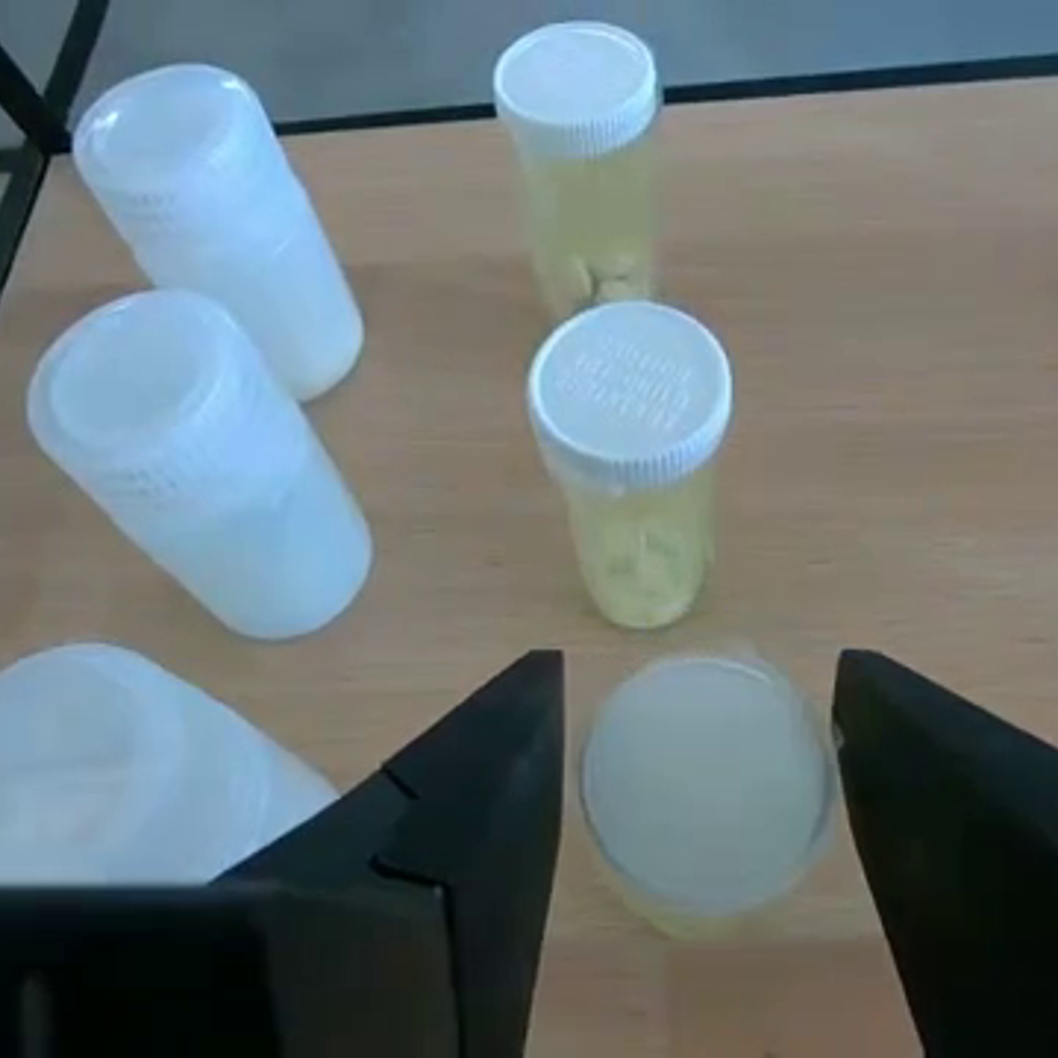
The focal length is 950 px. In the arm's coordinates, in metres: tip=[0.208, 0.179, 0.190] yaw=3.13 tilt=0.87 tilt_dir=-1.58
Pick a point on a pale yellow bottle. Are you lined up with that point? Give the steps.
Pale yellow bottle: at (695, 792)
Spot straight below the gripper: (696, 703)
Gap right in the picture ≈ -0.001 m
Gap up in the picture ≈ -0.012 m
Picture right, in the arm's axes = (cos(yaw), sin(yaw)) = (cos(3.13), sin(3.13)) = (-1.000, 0.012)
Picture up, in the arm's axes = (-sin(yaw), cos(yaw)) = (-0.012, -1.000)
Move = gap right * picture right + gap up * picture up = -0.001 * (-1.000, 0.012) + (-0.012) * (-0.012, -1.000) = (0.001, 0.012) m
Goal = tip + move = (0.208, 0.179) + (0.001, 0.012) = (0.209, 0.191) m
Distance to move = sqrt(0.001^2 + 0.012^2) = 0.012 m
Lined up (within 0.02 m)? 0.012 < 0.02, so yes
